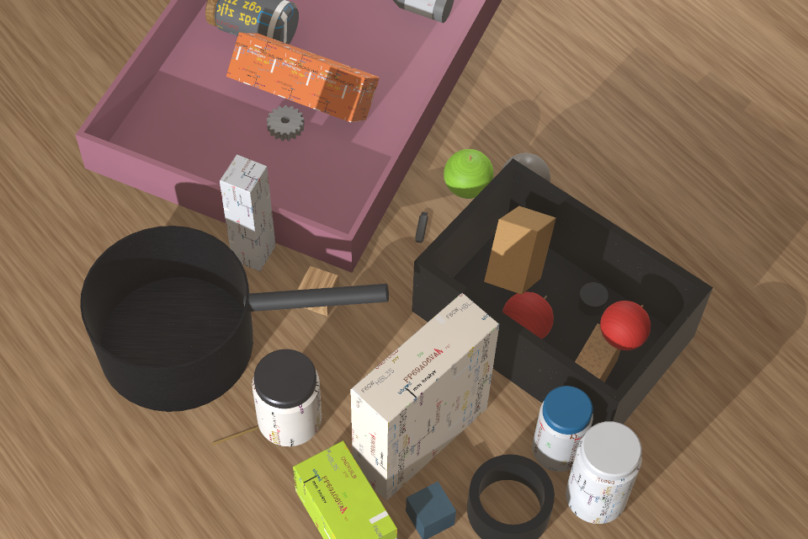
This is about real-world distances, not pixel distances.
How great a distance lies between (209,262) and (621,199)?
1.839ft

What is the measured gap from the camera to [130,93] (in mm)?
1979

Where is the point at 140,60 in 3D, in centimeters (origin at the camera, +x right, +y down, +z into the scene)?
(-36.1, -28.7, 197.1)

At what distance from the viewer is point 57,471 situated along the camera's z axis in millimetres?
1714

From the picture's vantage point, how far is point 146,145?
6.454 ft

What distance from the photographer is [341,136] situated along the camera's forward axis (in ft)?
6.501

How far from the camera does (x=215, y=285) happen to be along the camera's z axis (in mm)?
1850

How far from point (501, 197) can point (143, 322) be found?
0.482m

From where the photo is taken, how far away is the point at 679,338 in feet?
5.700

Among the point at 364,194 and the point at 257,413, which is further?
the point at 364,194

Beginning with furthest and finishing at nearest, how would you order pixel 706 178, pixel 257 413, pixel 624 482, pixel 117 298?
pixel 706 178 > pixel 117 298 > pixel 257 413 > pixel 624 482

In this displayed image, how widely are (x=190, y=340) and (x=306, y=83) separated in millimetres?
388

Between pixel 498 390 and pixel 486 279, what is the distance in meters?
0.139

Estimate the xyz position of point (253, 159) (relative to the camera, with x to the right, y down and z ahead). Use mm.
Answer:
(-205, -150, 1958)

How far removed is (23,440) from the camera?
1.735 m

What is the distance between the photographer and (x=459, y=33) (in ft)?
6.836

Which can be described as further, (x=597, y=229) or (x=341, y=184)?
(x=341, y=184)
